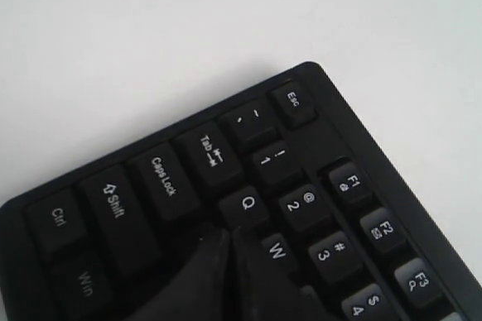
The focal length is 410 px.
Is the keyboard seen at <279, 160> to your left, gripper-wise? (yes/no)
no
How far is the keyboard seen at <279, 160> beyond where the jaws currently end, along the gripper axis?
3.7 cm
